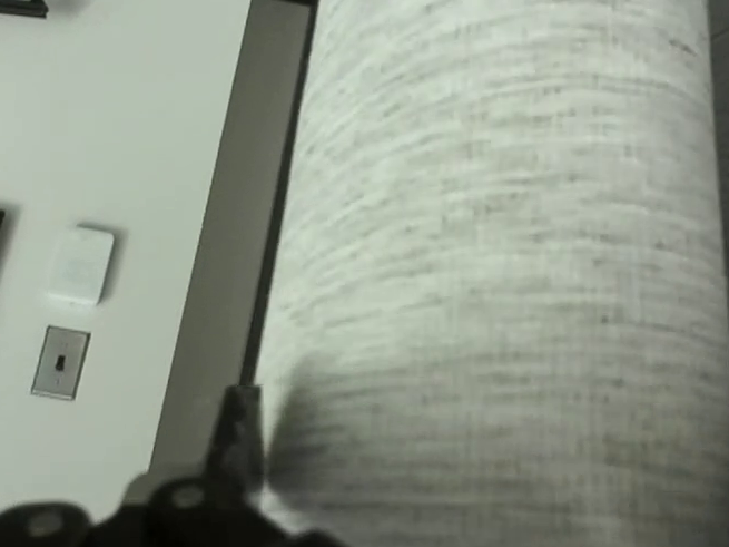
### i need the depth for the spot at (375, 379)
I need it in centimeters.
It's 13.9 cm away.

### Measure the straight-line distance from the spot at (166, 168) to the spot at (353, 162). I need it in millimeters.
Best guess: 1335 mm.

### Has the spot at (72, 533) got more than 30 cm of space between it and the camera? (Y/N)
N.

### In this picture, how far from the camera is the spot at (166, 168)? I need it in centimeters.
I'd estimate 143.9 cm.

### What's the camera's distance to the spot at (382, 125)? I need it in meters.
About 0.160 m from the camera.

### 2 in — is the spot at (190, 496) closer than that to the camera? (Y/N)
N.

